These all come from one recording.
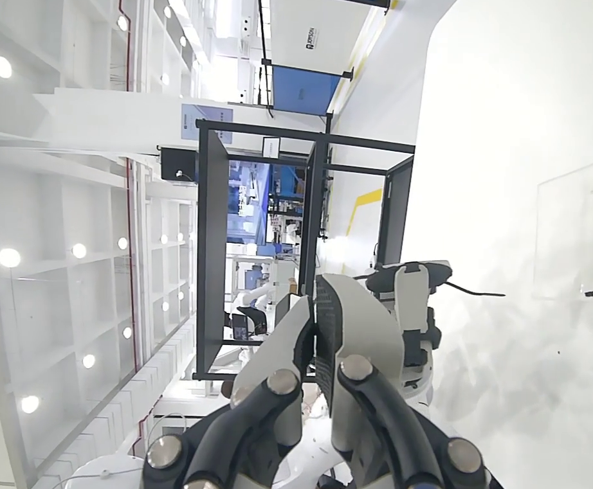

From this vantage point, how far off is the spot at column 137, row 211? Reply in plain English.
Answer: I'd say 3.94 metres.
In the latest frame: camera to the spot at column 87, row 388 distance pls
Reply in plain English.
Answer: Approximately 3.30 metres.
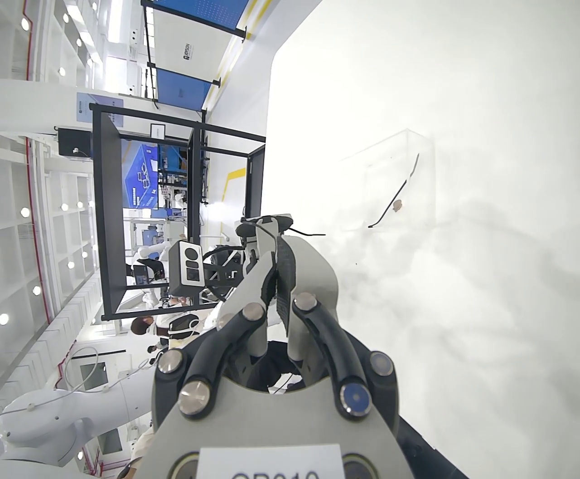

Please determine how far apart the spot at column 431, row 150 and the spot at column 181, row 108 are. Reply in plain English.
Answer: Somewhere around 4.01 metres.
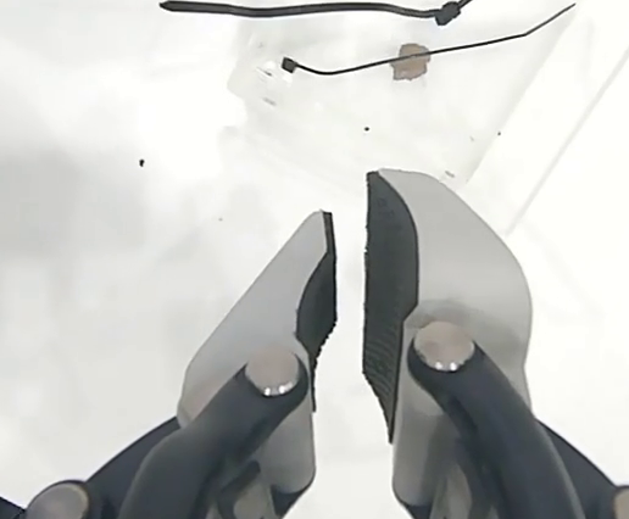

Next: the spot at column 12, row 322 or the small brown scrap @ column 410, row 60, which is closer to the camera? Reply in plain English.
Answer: Pretty sure it's the small brown scrap @ column 410, row 60.
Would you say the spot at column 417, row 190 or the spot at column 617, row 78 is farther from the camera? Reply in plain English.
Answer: The spot at column 617, row 78, I'd say.
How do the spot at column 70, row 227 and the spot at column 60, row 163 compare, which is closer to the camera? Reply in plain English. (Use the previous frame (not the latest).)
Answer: The nearer one is the spot at column 60, row 163.
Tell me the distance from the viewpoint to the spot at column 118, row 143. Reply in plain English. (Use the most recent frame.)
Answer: 0.20 metres.
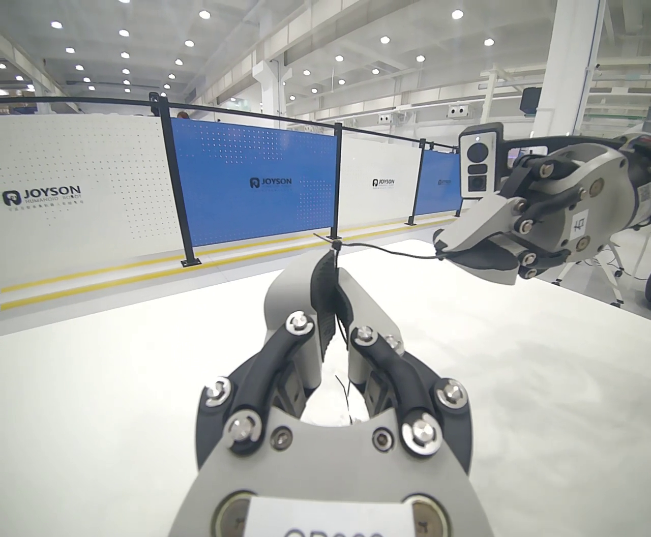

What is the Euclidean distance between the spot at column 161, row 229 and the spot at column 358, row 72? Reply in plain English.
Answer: They're about 5.44 metres apart.
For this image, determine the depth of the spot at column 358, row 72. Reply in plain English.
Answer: Estimated at 5.09 metres.
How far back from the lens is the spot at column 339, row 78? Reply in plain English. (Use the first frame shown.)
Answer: Looks like 3.38 metres.
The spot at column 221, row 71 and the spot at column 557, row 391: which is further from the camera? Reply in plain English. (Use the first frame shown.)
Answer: The spot at column 221, row 71, I'd say.
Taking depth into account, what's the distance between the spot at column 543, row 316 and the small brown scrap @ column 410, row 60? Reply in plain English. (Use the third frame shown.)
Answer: Best guess: 0.12 metres.
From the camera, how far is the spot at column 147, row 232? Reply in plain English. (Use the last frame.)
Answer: About 1.82 metres.
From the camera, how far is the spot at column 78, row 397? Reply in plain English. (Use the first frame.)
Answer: 3.14 metres or so.
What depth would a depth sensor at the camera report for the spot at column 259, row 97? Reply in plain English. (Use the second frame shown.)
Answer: The spot at column 259, row 97 sits about 1.91 metres away.
